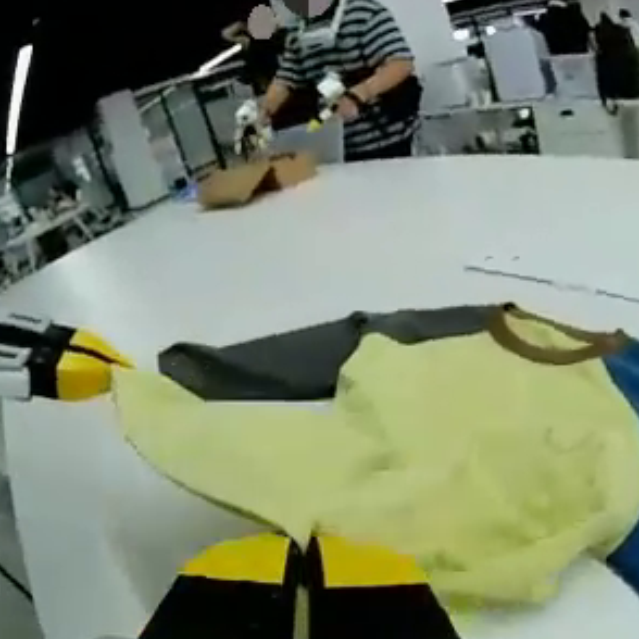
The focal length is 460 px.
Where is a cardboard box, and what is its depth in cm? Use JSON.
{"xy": [229, 188], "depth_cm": 136.3}
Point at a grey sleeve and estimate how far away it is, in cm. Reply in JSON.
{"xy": [292, 364], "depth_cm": 46.9}
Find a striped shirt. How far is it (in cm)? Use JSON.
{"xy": [370, 38], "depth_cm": 133.1}
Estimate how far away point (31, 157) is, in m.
4.640
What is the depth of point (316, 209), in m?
1.000
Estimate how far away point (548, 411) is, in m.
0.287
